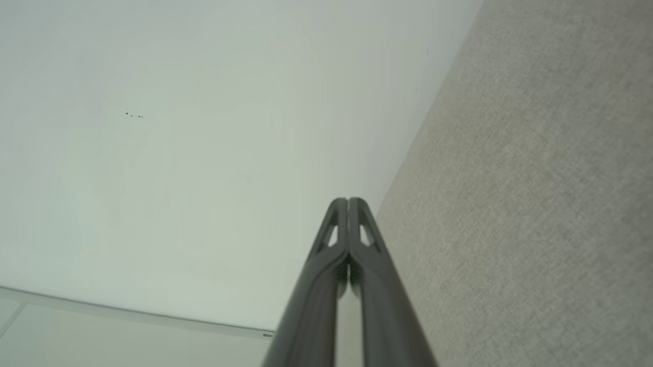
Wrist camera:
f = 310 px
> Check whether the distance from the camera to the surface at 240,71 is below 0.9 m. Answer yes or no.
yes
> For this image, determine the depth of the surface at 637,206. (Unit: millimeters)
approx. 123 mm
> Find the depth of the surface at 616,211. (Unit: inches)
approx. 5.2 in
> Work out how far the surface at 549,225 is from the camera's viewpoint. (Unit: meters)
approx. 0.164 m
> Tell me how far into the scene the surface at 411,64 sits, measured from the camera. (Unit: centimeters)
approx. 56.2 cm
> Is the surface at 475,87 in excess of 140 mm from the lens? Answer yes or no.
yes
